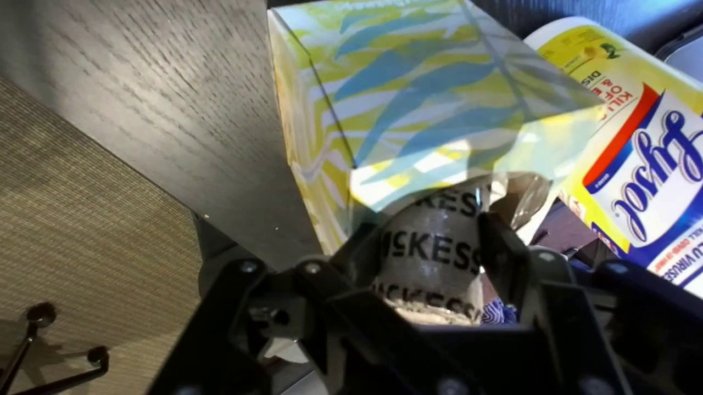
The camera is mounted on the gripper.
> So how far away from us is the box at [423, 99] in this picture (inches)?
approx. 6.0 inches
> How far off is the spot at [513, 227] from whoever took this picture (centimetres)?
approx. 17.4 centimetres
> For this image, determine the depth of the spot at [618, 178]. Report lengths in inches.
approx. 8.4 inches
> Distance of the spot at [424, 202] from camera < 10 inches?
yes
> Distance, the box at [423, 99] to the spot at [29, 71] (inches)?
approx. 7.7 inches
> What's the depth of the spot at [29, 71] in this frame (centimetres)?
approx. 20.0 centimetres
